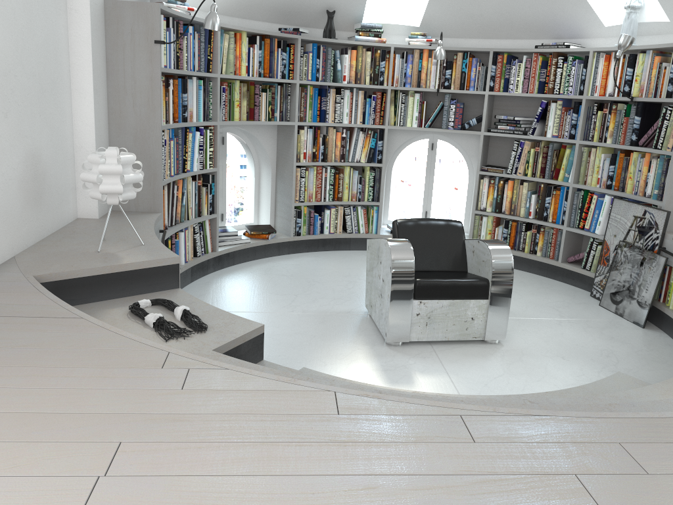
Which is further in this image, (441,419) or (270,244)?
(270,244)

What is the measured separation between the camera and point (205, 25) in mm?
3784

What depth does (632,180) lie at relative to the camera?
4719mm

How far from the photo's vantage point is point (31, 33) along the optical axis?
2.96 metres

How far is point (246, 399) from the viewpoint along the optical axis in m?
1.65

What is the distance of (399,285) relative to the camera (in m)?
3.63

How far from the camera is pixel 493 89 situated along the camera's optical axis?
557cm

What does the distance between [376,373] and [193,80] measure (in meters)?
2.67

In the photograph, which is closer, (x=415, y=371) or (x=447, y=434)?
(x=447, y=434)

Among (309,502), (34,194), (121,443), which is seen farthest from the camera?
(34,194)

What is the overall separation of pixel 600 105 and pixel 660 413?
3918mm

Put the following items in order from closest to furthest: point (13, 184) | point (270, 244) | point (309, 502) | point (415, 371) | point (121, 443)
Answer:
point (309, 502) → point (121, 443) → point (13, 184) → point (415, 371) → point (270, 244)

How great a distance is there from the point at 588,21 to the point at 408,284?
122 inches

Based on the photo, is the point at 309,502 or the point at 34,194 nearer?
the point at 309,502

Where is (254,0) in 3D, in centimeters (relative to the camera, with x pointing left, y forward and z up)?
(72, 505, 203)

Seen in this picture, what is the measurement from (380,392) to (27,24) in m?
2.49

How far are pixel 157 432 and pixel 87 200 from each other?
2598mm

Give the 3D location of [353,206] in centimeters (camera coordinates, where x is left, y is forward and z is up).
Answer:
(-17, 596, 30)

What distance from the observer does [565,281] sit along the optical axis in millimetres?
5300

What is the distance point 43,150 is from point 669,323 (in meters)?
4.26

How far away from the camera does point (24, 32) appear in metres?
2.88

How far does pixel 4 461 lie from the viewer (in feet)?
4.36

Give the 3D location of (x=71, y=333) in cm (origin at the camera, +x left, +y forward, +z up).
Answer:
(92, 202, -34)
